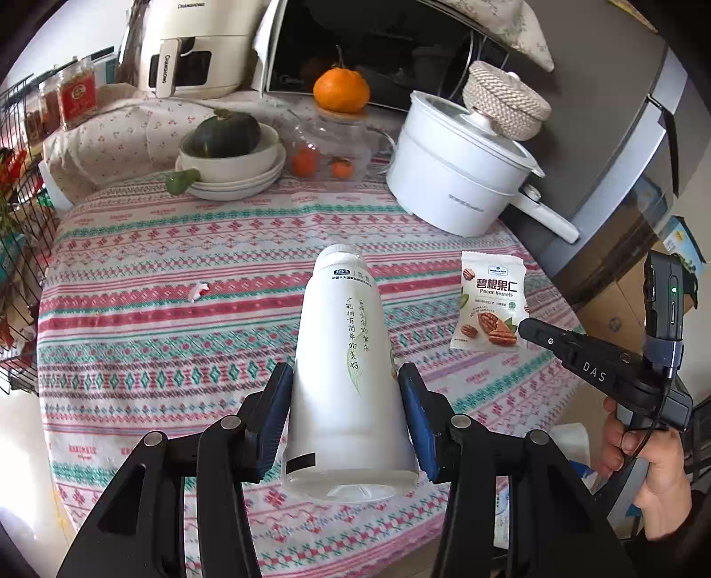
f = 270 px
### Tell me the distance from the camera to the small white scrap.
around 24.7 centimetres

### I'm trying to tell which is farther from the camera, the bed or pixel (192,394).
I don't see the bed anywhere in the frame.

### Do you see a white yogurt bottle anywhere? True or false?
true

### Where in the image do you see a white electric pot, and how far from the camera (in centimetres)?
(462,178), 31.4 centimetres

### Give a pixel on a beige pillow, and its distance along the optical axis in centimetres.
I can't spot any beige pillow.

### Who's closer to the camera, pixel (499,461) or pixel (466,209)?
pixel (499,461)

